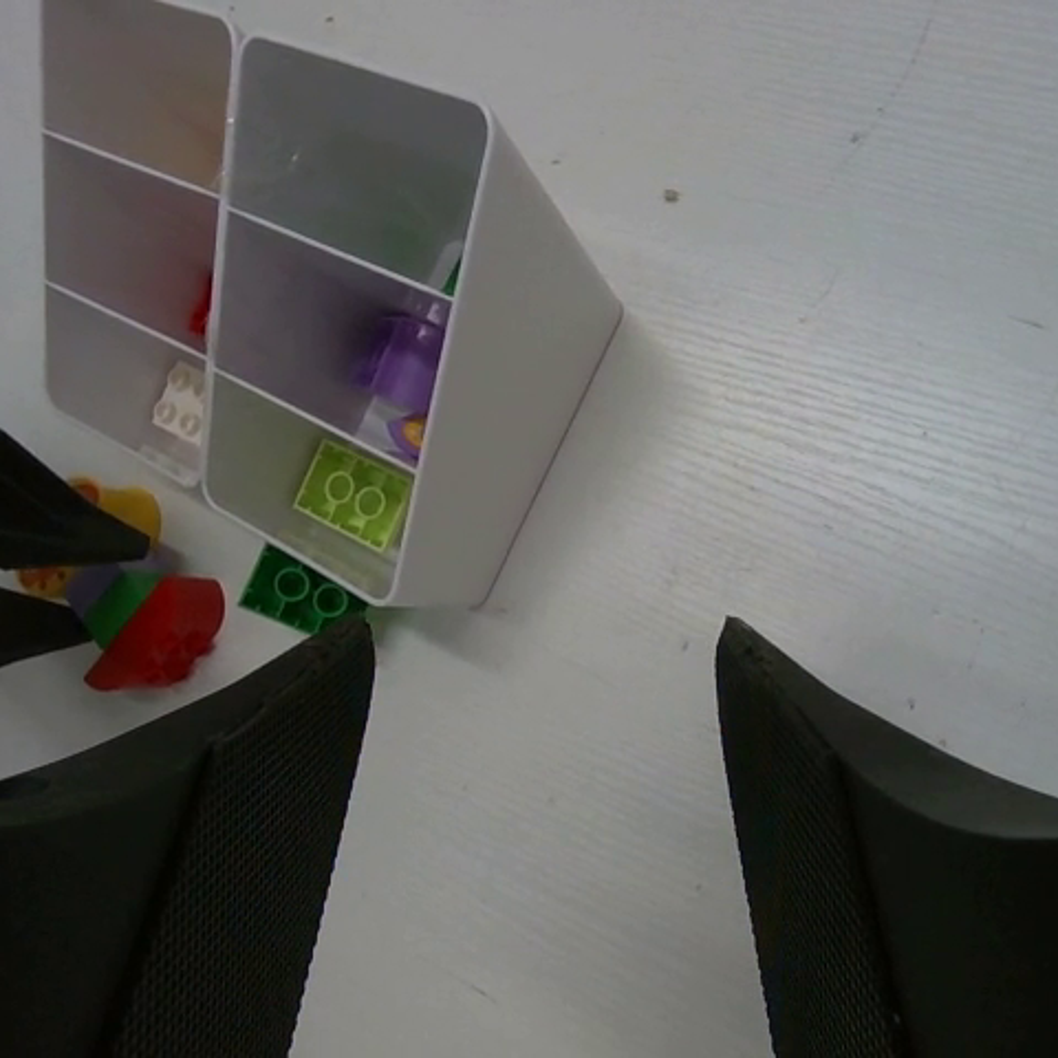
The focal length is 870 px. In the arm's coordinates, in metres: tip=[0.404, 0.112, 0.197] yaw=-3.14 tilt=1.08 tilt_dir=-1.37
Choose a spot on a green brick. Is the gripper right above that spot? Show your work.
Green brick: pixel (353, 494)
Where the gripper would land: (725, 661)
Gap right in the picture ≈ -0.148 m
Gap up in the picture ≈ 0.066 m
Picture right, in the arm's axes = (cos(yaw), sin(yaw)) = (cos(-3.14), sin(-3.14)) = (-1.000, -0.002)
Picture up, in the arm's axes = (-sin(yaw), cos(yaw)) = (0.002, -1.000)
Move = gap right × picture right + gap up × picture up = -0.148 × (-1.000, -0.002) + 0.066 × (0.002, -1.000) = (0.148, -0.066) m
Target = tip + move = (0.404, 0.112) + (0.148, -0.066) = (0.552, 0.046) m
Length of the move = √(0.148² + (-0.066)²) = 0.162 m
Lined up (within 0.02 m)? 0.162 ≥ 0.02, so no
